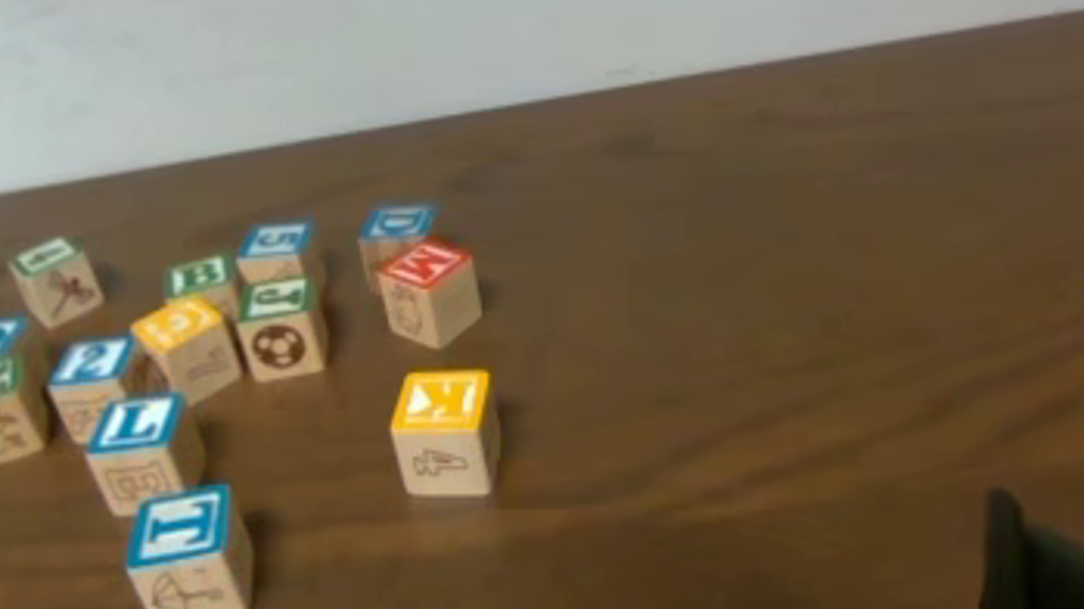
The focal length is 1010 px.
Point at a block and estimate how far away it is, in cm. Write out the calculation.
Location: (191, 554)
Edges: (128, 576), (248, 546)
Size in pixels = √((248 − 128)² + (576 − 546)²) = 124 px
Physical size ≈ 3.6 cm
Distance = focal length × physical size ÷ size in pixels = 1010 × 3.6 ÷ 124 = 29.3 cm
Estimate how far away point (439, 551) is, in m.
0.324
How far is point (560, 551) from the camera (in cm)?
31.5
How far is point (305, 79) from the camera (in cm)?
60.9
